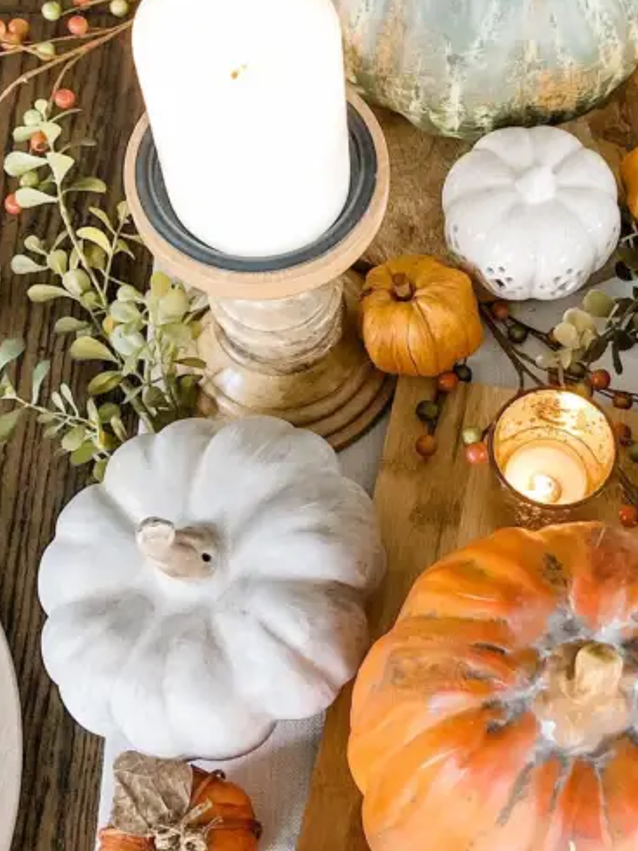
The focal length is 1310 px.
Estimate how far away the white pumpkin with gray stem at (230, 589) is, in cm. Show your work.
Edges: (37, 576), (378, 576)
Real size ≈ 17.7 cm
Apparent size = 378 − 37 = 341 px
Depth = focal length × real size ÷ apparent size = 1310 × 17.7 ÷ 341 = 68.0 cm
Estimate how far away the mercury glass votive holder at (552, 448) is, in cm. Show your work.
Edges: (550, 388), (550, 522)
Real size ≈ 7.7 cm
Apparent size = 522 − 388 = 134 px
Depth = focal length × real size ÷ apparent size = 1310 × 7.7 ÷ 134 = 75.3 cm
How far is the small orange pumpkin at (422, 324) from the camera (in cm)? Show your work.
Edges: (359, 326), (484, 326)
Real size ≈ 7.6 cm
Apparent size = 484 − 359 = 125 px
Depth = focal length × real size ÷ apparent size = 1310 × 7.6 ÷ 125 = 79.6 cm
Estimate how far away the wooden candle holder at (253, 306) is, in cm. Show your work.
Edges: (348, 91), (346, 449)
Real size ≈ 20.5 cm
Apparent size = √((348 − 346)² + (449 − 91)²) = 358 px
Depth = focal length × real size ÷ apparent size = 1310 × 20.5 ÷ 358 = 75.0 cm
